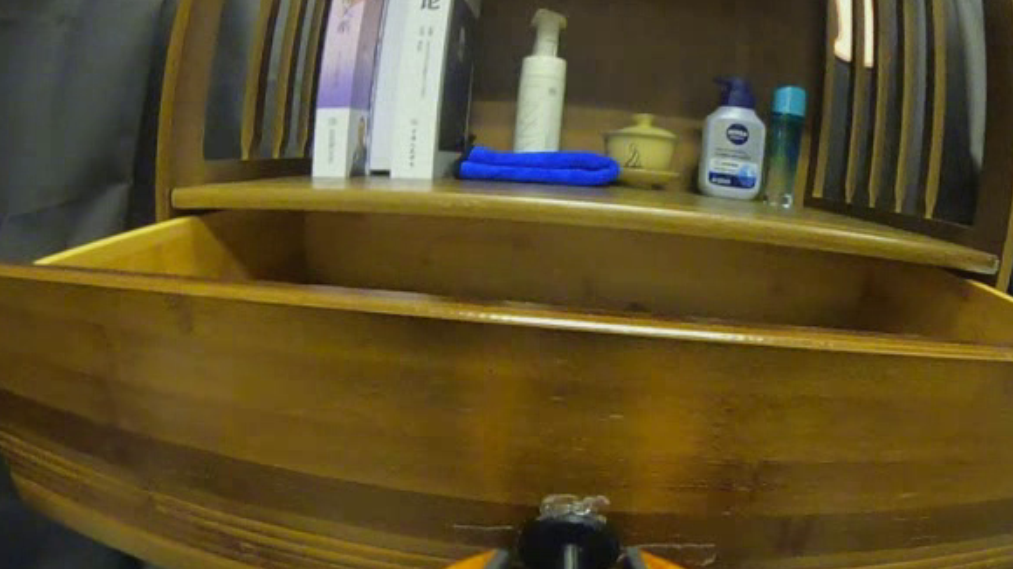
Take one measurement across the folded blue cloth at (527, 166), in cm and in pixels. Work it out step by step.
True span: about 13.2 cm
Opposite edges: (458, 163), (619, 170)
Span in the image = sqrt((619 - 458)^2 + (170 - 163)^2) = 161 px
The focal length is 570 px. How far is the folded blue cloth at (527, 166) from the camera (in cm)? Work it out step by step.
Distance from the camera = focal length * true span / span in the image = 570 * 13.2 / 161 = 46.7 cm
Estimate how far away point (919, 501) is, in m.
0.16
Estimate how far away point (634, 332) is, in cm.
13.7
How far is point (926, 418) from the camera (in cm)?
14.4
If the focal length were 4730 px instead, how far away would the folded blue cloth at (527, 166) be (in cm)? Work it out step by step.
Distance from the camera = focal length * true span / span in the image = 4730 * 13.2 / 161 = 387.8 cm
